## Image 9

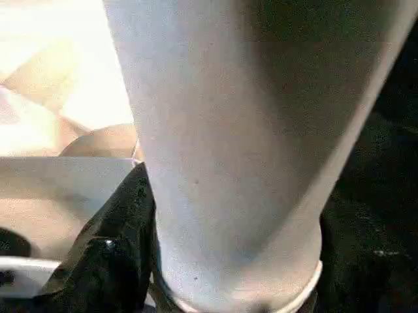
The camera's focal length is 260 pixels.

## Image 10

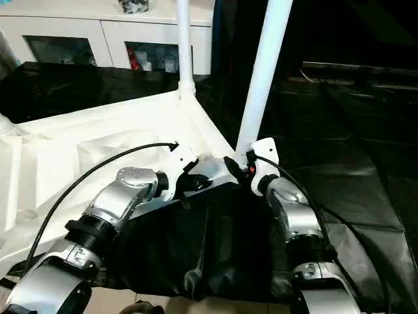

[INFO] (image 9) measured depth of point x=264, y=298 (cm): 7.9
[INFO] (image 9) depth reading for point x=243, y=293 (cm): 7.8
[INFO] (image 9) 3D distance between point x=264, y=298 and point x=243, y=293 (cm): 0.7
